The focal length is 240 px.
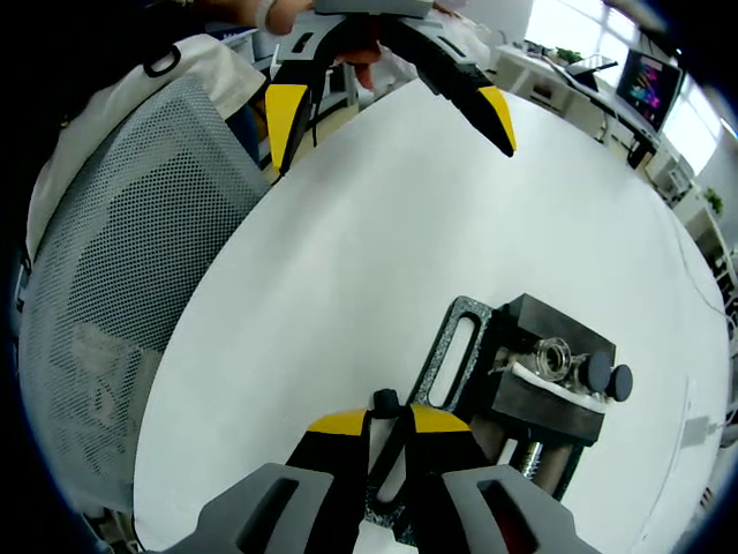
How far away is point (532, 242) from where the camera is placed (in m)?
0.176

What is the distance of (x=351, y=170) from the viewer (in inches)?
8.16

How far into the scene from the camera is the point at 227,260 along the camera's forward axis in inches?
6.72

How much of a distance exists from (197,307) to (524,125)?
1.565 feet

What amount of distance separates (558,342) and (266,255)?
0.198m

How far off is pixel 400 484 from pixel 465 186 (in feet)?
0.775

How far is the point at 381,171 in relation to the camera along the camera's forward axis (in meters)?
0.206

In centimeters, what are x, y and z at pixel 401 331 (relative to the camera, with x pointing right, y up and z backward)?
(1.2, -2.4, -14.9)

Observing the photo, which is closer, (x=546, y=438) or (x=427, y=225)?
(x=546, y=438)

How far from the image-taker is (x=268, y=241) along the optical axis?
0.578 ft

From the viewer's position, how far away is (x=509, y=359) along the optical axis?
112mm

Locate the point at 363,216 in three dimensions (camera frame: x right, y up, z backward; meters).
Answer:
(-0.014, 0.059, -0.184)

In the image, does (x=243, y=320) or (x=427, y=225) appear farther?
(x=427, y=225)

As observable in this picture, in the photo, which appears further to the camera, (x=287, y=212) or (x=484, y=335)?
(x=287, y=212)

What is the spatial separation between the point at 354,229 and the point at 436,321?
3.55 inches

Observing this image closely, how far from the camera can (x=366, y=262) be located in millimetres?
167

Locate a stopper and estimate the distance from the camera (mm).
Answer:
(388, 401), 124 mm

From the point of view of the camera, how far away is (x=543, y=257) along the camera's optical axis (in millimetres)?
171
